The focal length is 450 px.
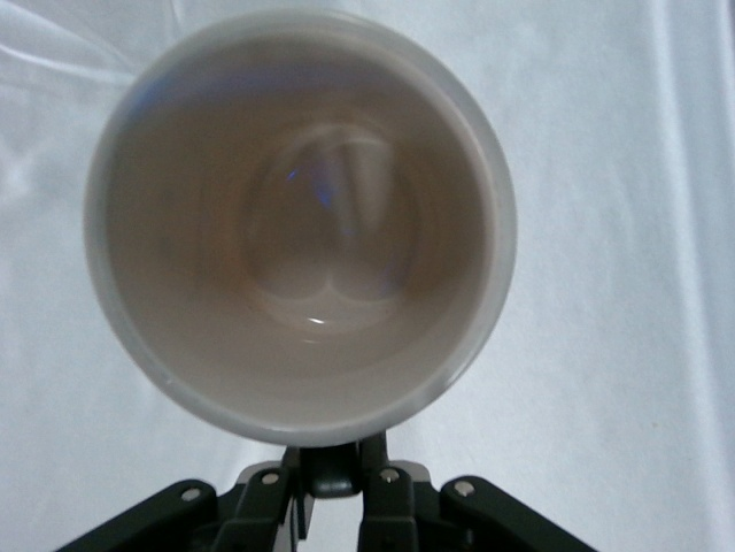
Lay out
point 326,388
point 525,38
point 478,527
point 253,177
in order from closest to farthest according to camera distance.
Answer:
point 478,527, point 326,388, point 253,177, point 525,38

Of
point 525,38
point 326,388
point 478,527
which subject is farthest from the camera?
point 525,38

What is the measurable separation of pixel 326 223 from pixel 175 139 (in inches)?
2.73

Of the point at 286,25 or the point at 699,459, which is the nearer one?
the point at 286,25

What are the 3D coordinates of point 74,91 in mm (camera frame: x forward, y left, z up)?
(276, 186, 117)

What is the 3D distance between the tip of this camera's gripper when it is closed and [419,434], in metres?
0.135

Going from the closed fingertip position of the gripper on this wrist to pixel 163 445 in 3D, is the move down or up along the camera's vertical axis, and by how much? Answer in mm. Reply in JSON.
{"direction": "down", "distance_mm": 48}

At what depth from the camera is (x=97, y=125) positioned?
276mm

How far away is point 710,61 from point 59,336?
17.55 inches

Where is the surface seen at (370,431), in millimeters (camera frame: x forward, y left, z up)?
(109, 0, -38)

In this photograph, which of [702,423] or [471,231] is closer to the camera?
[471,231]

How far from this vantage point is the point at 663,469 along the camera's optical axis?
0.285 m

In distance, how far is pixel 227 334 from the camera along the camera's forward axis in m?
0.139

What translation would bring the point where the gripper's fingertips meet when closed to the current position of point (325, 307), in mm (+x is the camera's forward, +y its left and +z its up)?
(13, 7, 48)

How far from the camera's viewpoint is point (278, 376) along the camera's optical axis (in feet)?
0.428

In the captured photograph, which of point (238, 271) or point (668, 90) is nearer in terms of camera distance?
point (238, 271)

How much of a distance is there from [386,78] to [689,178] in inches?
10.02

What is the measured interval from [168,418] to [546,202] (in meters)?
0.277

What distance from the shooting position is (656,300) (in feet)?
0.923

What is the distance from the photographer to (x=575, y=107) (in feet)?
0.910

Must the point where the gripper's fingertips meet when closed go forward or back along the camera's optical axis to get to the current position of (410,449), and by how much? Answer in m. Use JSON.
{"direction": "forward", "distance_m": 0.121}

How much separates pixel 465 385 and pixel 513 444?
50 mm

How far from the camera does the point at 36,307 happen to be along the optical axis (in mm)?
280

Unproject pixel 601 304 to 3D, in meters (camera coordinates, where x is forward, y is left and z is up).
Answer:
(0.282, -0.147, -0.017)

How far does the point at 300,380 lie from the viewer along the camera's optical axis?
0.131 metres

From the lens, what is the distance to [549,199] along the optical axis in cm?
27.9

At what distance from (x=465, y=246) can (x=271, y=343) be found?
85 millimetres
